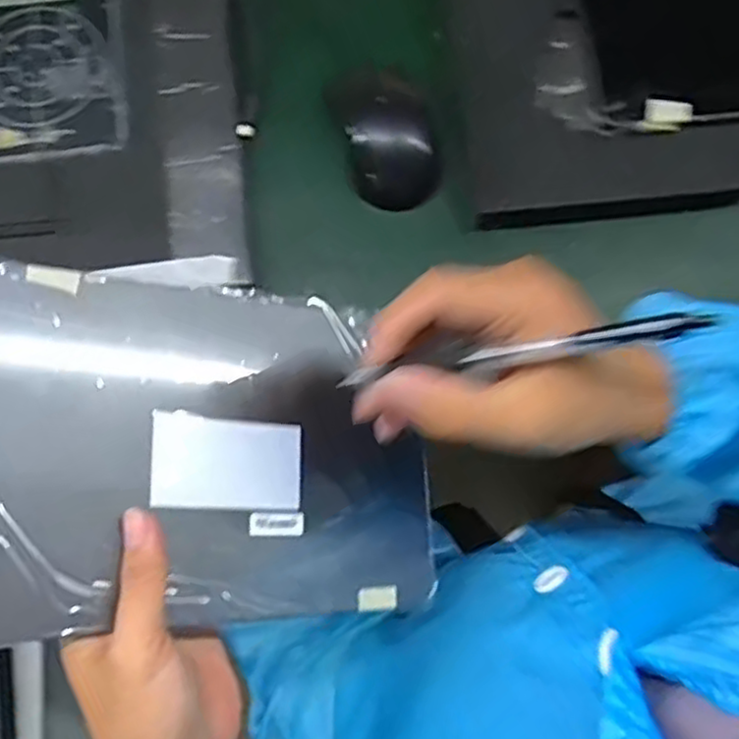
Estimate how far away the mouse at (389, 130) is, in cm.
50.5
